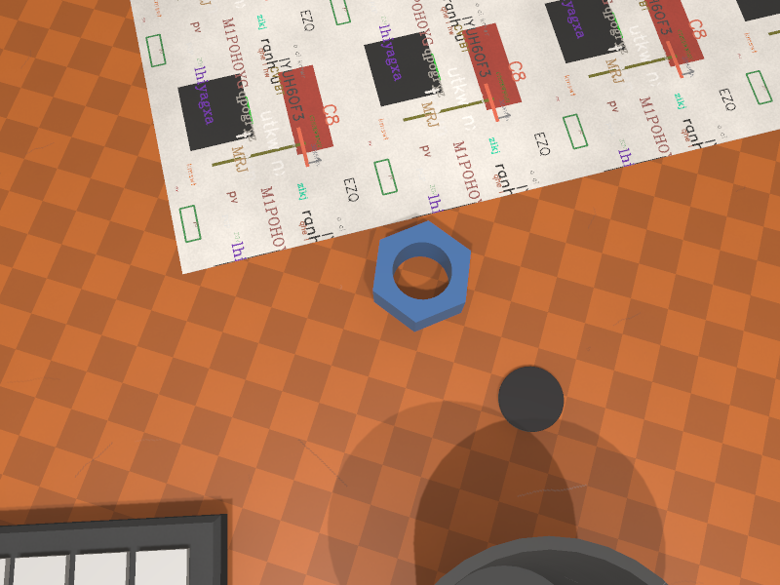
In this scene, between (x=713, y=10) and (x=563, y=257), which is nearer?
(x=563, y=257)

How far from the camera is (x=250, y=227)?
27.2cm

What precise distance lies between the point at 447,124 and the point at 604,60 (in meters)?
0.07

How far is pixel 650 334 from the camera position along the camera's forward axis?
261 millimetres

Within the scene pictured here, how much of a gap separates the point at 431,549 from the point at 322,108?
6.64 inches

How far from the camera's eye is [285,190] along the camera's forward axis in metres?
0.28

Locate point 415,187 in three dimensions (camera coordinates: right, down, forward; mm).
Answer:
(10, -40, 275)

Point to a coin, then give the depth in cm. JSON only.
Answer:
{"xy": [530, 399], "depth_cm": 25.4}

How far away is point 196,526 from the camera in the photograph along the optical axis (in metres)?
0.23

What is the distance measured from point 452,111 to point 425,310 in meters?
0.09

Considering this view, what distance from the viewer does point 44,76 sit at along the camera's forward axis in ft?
0.95

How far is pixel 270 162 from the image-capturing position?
27.8 centimetres

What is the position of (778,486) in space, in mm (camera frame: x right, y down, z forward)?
(133, 66, 248)

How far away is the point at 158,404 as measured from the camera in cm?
25.6

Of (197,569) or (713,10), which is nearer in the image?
(197,569)

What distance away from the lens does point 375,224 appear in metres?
0.27

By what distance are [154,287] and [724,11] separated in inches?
9.89
